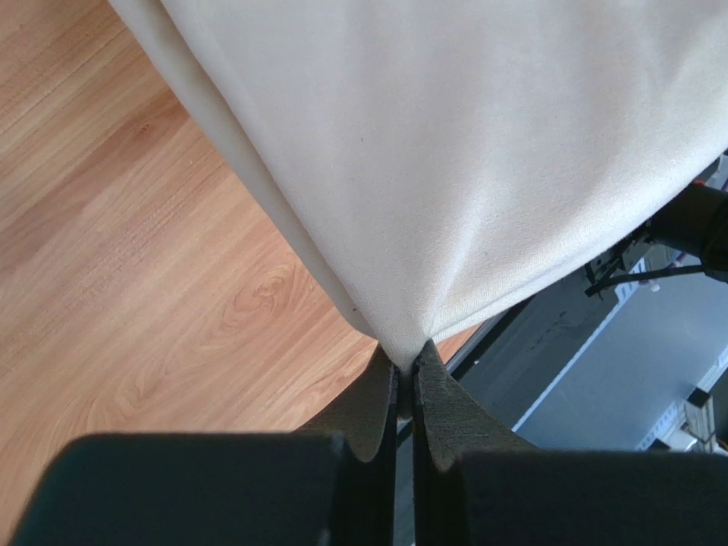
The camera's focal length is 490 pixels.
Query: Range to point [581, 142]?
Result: 14.4 centimeters.
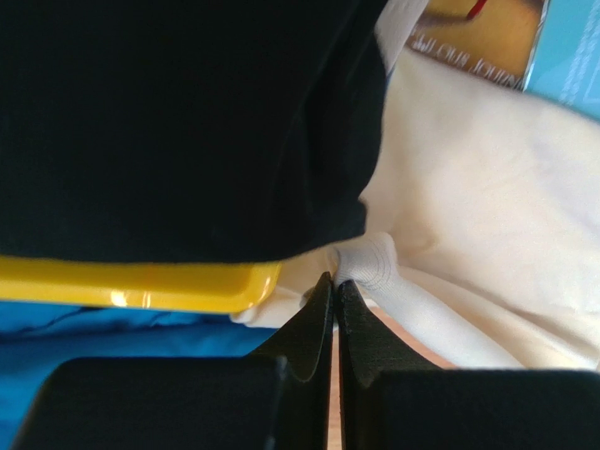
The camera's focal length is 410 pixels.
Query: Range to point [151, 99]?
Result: 12.3 centimeters.
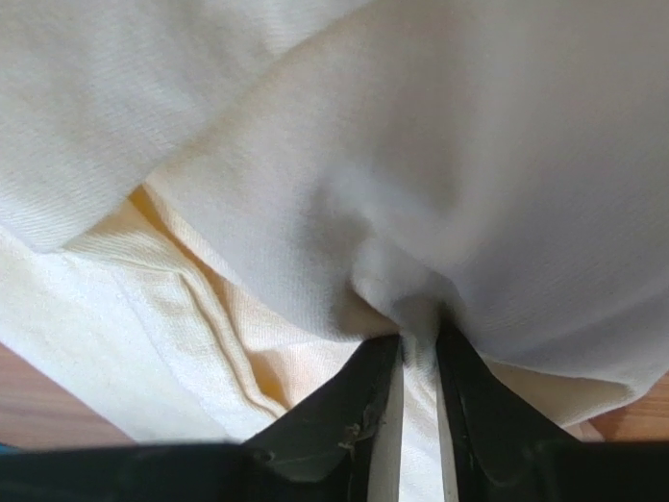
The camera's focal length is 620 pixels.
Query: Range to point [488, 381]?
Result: 10.0 centimeters.
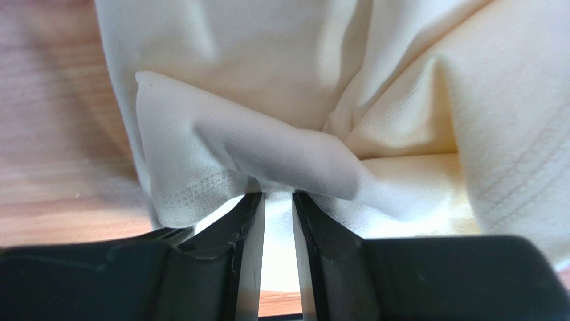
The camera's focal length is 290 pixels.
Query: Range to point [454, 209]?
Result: 13.0 centimeters.
